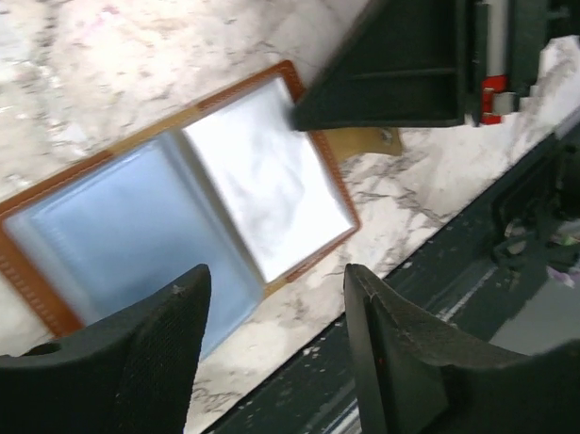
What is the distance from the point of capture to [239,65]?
198mm

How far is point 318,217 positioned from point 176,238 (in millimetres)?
83

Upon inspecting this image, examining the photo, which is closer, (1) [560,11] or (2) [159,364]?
(2) [159,364]

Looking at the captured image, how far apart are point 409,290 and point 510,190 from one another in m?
0.125

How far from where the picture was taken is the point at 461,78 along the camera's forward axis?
0.161 meters

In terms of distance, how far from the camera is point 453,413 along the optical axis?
5.3cm

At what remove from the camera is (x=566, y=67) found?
0.354m

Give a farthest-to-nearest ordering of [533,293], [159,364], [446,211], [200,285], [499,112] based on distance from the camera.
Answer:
[533,293]
[446,211]
[499,112]
[200,285]
[159,364]

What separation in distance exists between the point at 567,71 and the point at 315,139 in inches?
11.10

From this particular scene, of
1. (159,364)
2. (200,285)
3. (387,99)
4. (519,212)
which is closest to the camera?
(159,364)

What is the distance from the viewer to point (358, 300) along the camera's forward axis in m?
0.118

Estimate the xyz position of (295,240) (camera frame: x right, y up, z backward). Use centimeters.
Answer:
(0.3, -1.3, -22.4)

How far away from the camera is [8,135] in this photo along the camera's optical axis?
154mm

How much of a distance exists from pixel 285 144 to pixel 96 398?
168mm

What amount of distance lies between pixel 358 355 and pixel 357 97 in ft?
0.391

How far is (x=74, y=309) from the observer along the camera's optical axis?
167mm

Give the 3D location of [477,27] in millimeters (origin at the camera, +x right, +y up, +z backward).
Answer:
(67, 68, -144)

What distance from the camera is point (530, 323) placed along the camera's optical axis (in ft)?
1.222

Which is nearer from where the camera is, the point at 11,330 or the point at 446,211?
the point at 11,330

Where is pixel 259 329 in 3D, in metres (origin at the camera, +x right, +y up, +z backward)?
(-0.016, -0.062, -0.224)

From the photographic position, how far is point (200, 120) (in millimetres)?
191

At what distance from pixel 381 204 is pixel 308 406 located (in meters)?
0.133
